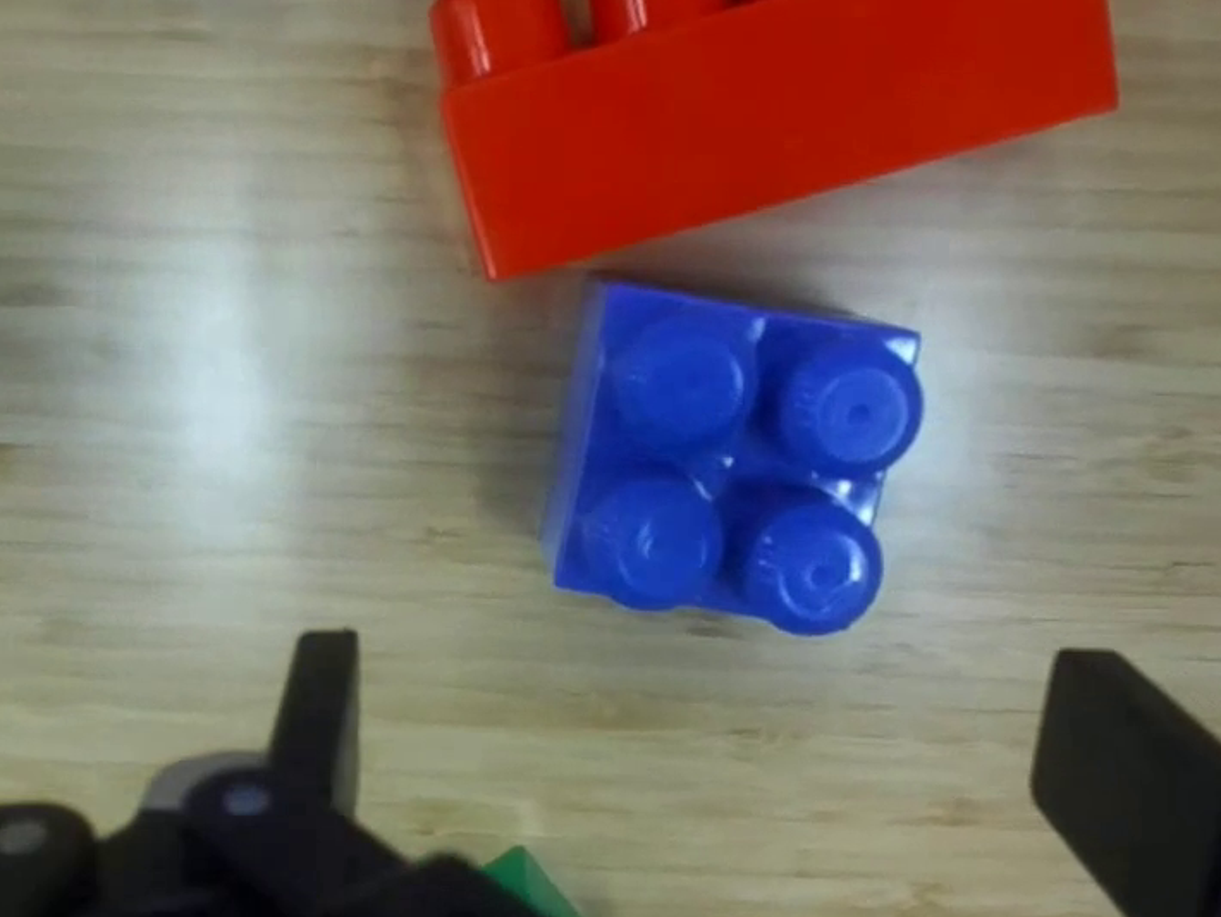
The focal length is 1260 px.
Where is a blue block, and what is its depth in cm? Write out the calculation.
Position in the image: (745, 408)
Edges: (712, 608), (757, 309)
Apparent span = sqrt((757 - 712)^2 + (608 - 309)^2) = 302 px
True span: about 6.1 cm
Depth = focal length * true span / apparent span = 1260 * 6.1 / 302 = 25.5 cm
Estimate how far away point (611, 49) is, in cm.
24.0
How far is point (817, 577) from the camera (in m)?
0.24
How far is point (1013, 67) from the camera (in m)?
0.24
